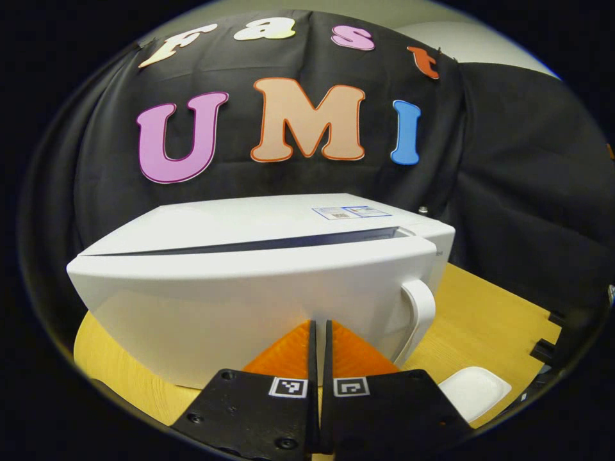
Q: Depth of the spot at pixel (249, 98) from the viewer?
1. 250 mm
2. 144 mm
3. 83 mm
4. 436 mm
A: 4.
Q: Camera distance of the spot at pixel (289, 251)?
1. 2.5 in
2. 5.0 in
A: 2.
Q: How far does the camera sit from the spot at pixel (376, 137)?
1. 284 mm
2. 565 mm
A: 2.
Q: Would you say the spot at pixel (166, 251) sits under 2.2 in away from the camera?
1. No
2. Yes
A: 1.
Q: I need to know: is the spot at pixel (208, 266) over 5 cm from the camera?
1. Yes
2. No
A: 1.
